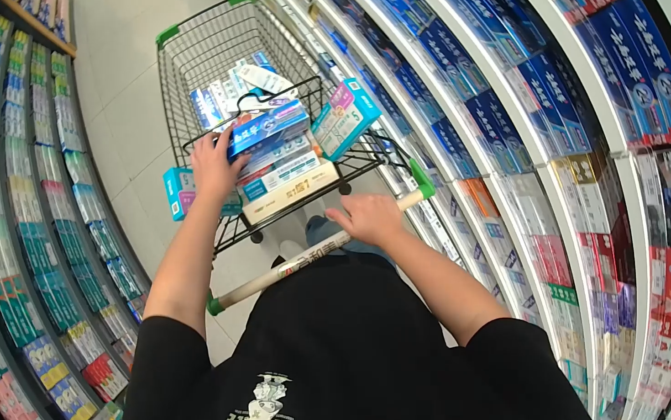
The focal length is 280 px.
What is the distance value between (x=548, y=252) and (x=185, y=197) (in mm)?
993

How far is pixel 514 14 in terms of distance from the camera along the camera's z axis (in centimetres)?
42.8

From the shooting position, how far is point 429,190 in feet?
1.827

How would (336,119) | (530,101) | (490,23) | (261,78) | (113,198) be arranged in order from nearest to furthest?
(490,23)
(530,101)
(336,119)
(261,78)
(113,198)

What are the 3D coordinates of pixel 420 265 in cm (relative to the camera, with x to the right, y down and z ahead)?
(13.0, 8.5, 41.2)

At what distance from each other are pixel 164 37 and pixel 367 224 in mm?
881

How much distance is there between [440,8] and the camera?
1.592ft

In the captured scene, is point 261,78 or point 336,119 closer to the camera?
point 336,119

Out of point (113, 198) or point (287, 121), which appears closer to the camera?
point (287, 121)

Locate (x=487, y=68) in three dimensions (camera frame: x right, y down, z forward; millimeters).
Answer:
(331, -317, 495)

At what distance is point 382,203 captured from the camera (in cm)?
50.7

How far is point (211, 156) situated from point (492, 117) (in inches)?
26.21

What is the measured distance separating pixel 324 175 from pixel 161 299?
43.6 cm

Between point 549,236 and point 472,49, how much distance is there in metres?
0.552

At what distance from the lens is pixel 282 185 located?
627 millimetres

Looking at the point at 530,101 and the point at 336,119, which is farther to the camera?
the point at 336,119

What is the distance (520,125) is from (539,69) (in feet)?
0.491

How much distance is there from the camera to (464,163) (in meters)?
0.845

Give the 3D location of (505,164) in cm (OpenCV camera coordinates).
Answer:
(46.6, -12.8, 66.5)

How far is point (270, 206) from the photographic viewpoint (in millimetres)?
621

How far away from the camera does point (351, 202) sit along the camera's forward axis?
0.516 metres

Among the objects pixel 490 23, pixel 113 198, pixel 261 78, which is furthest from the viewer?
pixel 113 198

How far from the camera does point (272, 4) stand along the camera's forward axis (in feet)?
4.094
